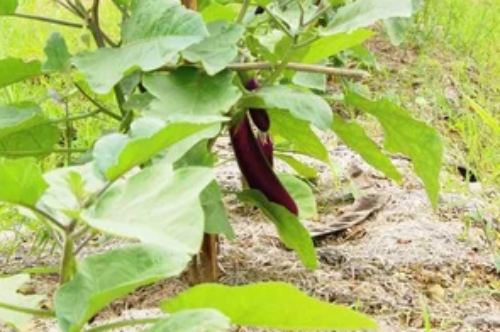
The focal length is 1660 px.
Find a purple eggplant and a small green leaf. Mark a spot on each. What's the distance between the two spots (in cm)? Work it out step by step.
Purple eggplant: pixel (258, 166), depth ≈ 201.9 cm
Small green leaf: pixel (270, 307), depth ≈ 159.0 cm
Difference across the image ≈ 13.4 cm
Depth difference = 201.9 − 159.0 = 42.9 cm
Distance = √(difference across the image² + depth difference²) = √(13.4² + 42.9²) = 44.9 cm
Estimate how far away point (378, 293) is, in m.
2.171
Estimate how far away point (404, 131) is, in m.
2.025
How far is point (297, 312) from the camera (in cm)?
158.5
